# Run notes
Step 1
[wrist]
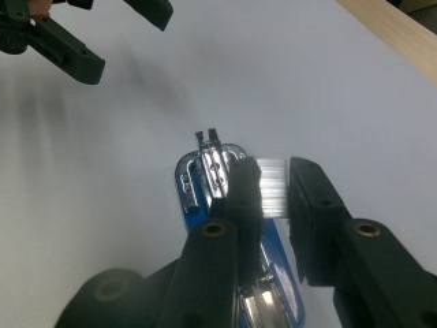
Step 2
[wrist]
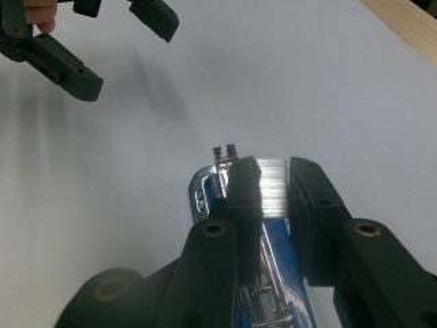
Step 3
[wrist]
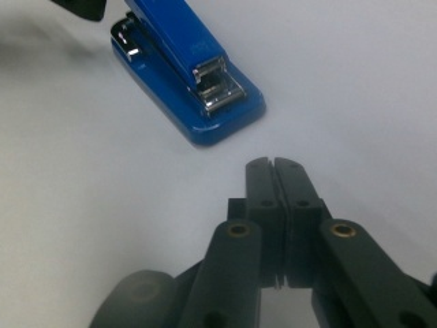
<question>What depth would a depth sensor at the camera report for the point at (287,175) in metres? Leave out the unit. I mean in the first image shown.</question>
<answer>0.091</answer>
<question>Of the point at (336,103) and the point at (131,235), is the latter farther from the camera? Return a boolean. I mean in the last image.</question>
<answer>false</answer>
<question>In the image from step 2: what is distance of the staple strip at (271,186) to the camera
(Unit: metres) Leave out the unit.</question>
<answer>0.091</answer>
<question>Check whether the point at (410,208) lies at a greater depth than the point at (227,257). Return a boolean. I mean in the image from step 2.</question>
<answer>true</answer>
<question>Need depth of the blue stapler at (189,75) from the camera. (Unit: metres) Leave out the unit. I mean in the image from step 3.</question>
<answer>0.154</answer>
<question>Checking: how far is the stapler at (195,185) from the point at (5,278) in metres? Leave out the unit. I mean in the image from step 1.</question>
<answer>0.131</answer>
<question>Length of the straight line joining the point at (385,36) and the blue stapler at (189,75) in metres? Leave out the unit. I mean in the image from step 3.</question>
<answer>0.149</answer>
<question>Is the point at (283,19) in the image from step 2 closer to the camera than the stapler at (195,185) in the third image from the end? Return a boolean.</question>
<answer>false</answer>
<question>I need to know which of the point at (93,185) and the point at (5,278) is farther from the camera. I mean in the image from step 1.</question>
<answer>point at (93,185)</answer>
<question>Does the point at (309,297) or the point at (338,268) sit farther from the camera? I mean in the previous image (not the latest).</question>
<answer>point at (309,297)</answer>
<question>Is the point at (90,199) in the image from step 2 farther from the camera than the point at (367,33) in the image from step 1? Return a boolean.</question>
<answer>false</answer>
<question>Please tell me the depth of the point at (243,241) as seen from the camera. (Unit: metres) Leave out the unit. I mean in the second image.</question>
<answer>0.078</answer>
